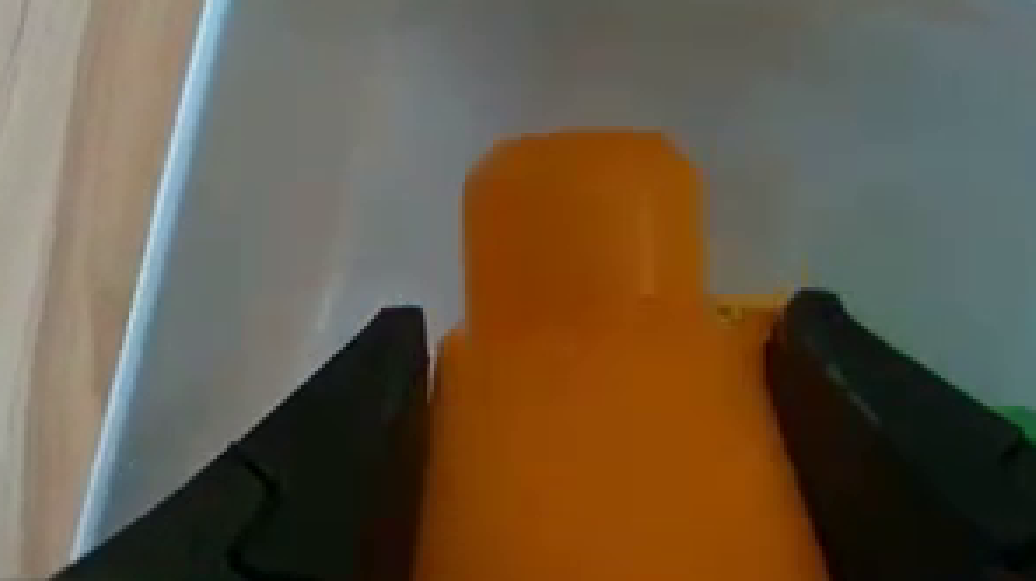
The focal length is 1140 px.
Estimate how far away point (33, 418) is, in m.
0.17
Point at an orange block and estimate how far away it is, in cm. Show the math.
Pixel: (610, 456)
Edges: (432, 449), (782, 449)
Size in pixels = 782 - 432 = 350 px
Physical size ~ 2.7 cm
Distance = focal length * physical size / size in pixels = 1140 * 2.7 / 350 = 8.8 cm
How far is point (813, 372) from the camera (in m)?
0.09
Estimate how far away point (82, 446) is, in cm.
16.7
